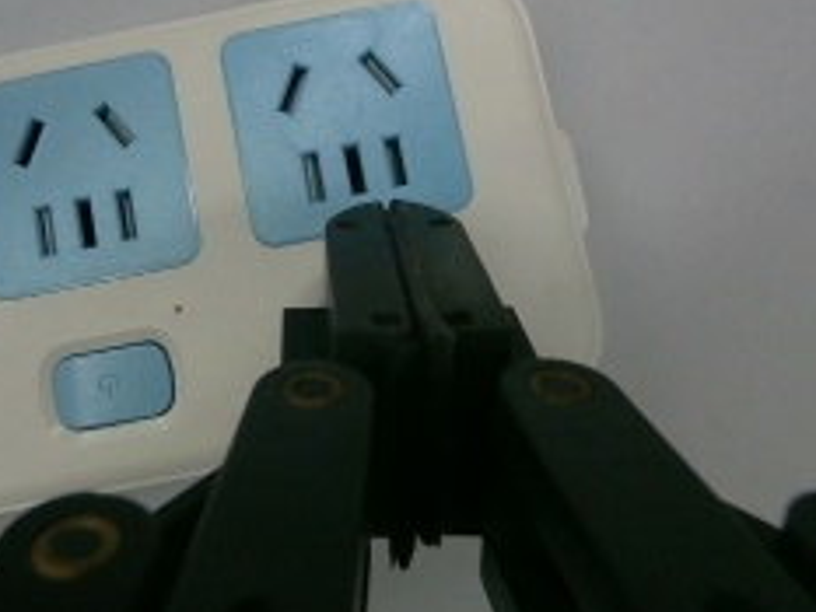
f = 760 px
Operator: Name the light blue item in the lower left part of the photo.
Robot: It is a push button with a power symbol on it.
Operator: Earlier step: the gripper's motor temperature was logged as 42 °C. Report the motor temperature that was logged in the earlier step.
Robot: The logged motor temperature was 42 °C.
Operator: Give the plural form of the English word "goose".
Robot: Geese
Operator: Any idea how wide the object near [344, 124] is?
Robot: 3.4 cm
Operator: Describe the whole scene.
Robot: A cream-coloured power strip with light blue socket panels and a blue power button lies on a plain grey surface. A dark gripper reaches in from the bottom of the photo, with its fingertips in front of the socket panel on the right.
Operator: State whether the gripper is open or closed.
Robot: It is closed.
Operator: Between the object near [344, 124] and the white power strip near [110, 281], what's the distance?
Robot: 4.3 cm
